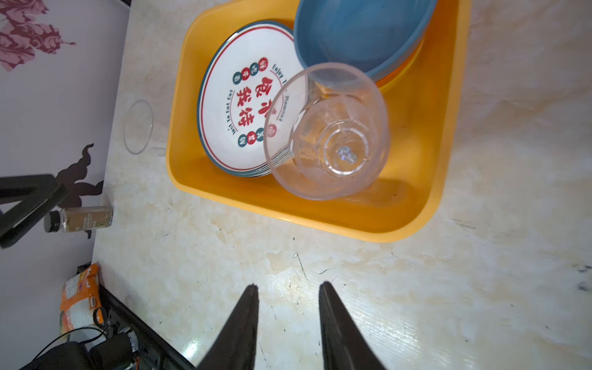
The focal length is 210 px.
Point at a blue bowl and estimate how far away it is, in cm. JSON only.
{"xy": [368, 34], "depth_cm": 19.9}
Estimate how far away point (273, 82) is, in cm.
28.9
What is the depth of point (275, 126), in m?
0.157
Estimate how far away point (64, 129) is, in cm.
52.6
